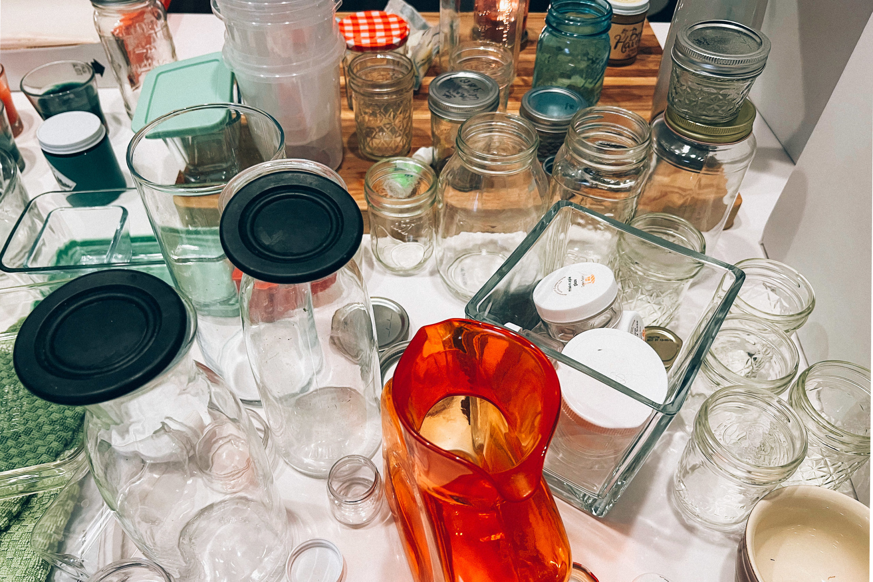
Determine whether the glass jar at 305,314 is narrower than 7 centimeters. nope
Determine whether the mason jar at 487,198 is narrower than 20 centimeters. yep
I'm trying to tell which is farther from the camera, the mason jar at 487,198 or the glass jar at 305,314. mason jar
